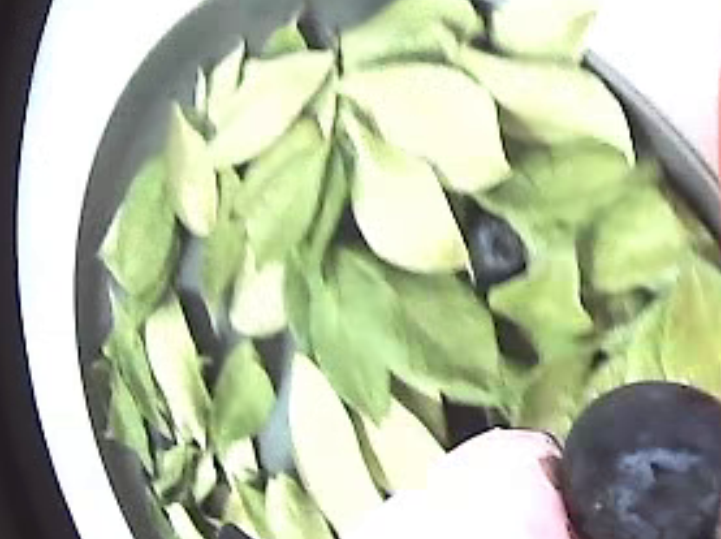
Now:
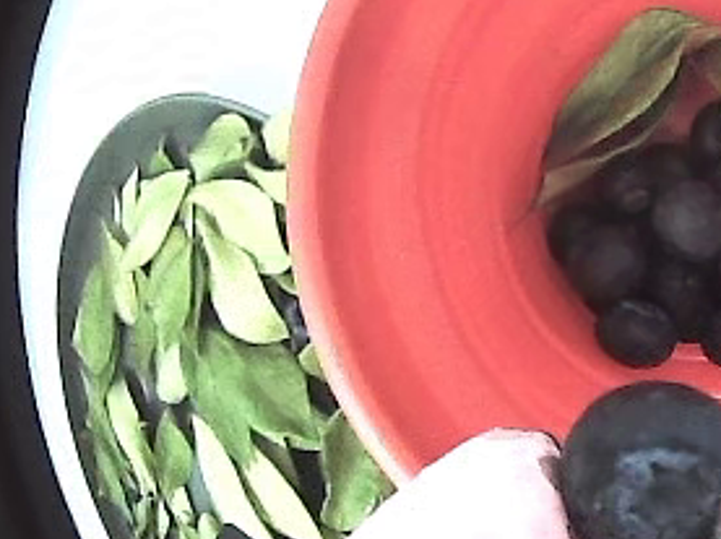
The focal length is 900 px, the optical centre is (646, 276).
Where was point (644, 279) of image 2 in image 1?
out of view
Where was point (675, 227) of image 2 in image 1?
out of view
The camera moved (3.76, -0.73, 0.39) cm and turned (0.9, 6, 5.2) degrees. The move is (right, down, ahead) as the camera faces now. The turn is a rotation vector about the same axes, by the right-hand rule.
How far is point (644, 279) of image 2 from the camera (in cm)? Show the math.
Same point in image 1: out of view, so can't triangulate
Depth: about 17.9 cm
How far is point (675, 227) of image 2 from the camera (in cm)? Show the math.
Same point in image 1: out of view, so can't triangulate
Depth: about 17.5 cm
